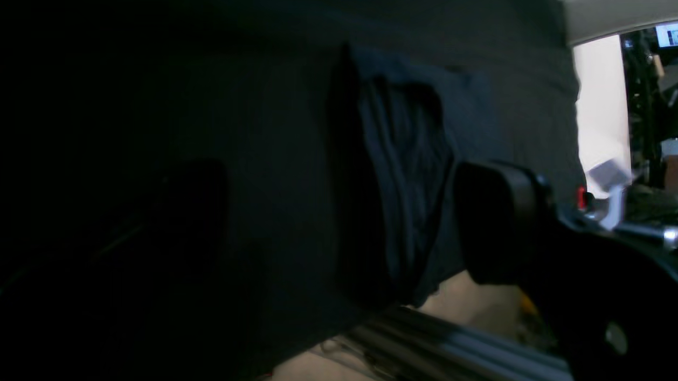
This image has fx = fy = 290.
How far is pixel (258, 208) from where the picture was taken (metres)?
That's 0.179 metres.
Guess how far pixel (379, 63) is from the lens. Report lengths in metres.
Looks like 0.244 metres.
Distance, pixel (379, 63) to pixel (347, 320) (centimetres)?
My estimate is 20.6 centimetres.
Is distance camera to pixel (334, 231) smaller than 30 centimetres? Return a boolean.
true
